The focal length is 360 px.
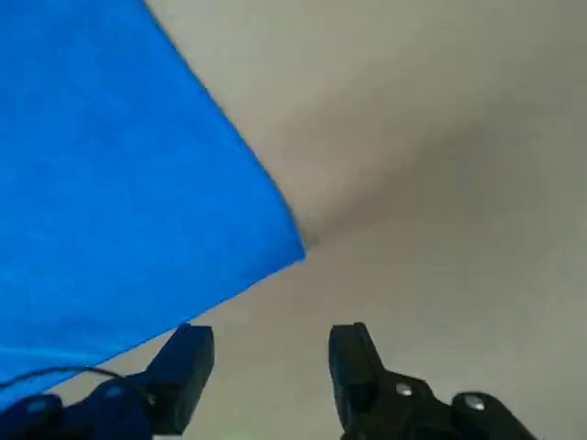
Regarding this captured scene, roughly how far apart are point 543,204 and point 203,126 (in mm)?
257

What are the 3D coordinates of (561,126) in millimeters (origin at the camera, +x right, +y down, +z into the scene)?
(183, -67, 242)

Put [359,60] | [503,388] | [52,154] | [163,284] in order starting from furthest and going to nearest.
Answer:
[503,388], [163,284], [52,154], [359,60]

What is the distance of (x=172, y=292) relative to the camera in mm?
300

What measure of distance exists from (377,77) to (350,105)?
24 mm

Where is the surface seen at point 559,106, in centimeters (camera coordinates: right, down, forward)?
(17.8, -7.9, 23.7)

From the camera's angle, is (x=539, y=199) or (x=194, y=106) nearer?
(x=194, y=106)

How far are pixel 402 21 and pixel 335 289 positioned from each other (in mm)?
200

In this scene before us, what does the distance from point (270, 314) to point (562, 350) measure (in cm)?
26.7

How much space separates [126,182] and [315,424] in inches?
11.69

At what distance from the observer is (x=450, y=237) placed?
0.28 m

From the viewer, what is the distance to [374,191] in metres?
0.26

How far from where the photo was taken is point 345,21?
0.22 m

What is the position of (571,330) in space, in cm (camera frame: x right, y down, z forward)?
(24.3, 9.4, 31.1)

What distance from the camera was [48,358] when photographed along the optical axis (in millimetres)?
332

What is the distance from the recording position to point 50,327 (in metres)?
0.32

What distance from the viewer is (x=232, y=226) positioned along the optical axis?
0.899ft

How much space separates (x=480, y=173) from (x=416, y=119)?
6.3 centimetres

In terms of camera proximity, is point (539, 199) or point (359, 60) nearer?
point (359, 60)

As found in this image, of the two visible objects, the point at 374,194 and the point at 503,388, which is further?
the point at 503,388

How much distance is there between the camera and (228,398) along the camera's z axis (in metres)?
0.35

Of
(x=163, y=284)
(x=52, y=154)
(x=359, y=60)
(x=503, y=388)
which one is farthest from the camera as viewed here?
(x=503, y=388)

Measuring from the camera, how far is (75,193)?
0.27m
